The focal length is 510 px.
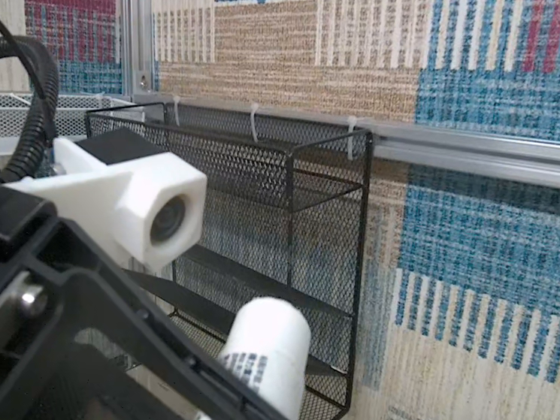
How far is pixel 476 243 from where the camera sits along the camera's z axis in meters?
0.50

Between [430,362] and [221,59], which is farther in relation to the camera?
[221,59]

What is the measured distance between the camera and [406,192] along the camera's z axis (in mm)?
533

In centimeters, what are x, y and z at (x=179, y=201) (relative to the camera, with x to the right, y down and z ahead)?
(-3.8, -0.2, 18.9)

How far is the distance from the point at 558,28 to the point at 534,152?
0.324ft

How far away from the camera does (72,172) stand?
173mm

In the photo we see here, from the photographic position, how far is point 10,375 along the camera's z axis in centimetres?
9.8

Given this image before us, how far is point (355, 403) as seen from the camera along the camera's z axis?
60.1cm

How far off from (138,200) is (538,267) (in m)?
0.41

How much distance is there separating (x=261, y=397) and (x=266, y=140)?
474mm

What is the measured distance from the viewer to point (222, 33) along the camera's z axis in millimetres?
651

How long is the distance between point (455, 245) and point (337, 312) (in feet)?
0.48

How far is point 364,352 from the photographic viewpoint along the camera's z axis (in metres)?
0.59

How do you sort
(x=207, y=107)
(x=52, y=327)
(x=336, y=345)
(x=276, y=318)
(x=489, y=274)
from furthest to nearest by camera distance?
(x=207, y=107)
(x=336, y=345)
(x=489, y=274)
(x=276, y=318)
(x=52, y=327)

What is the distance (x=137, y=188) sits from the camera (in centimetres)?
17.2

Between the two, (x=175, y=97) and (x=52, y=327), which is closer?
(x=52, y=327)

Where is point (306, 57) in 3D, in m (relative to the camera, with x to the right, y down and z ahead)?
(0.026, -0.155, 0.579)

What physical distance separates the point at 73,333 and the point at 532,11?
44.4cm

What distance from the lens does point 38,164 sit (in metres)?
0.18

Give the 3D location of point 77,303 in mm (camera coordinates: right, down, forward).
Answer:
(-48, 21, 116)

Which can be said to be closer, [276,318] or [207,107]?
[276,318]

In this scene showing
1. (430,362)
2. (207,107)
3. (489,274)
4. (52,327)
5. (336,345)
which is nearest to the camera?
(52,327)

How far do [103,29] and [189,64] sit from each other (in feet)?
0.45
